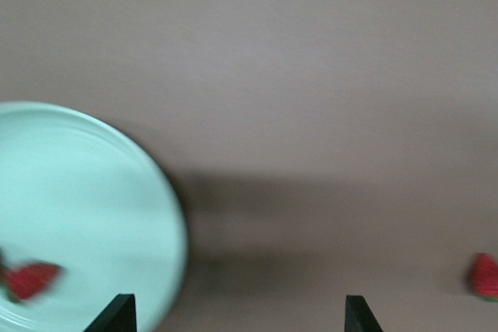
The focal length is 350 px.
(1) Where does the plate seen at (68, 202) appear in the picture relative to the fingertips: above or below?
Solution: Above.
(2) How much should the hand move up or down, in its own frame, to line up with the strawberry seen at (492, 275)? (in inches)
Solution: Down by 1.5in.
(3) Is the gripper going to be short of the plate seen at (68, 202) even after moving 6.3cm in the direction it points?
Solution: Yes.
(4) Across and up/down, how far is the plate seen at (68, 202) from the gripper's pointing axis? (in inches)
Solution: Left by 5.5in, up by 1.1in.
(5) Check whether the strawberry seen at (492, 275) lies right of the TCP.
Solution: Yes.
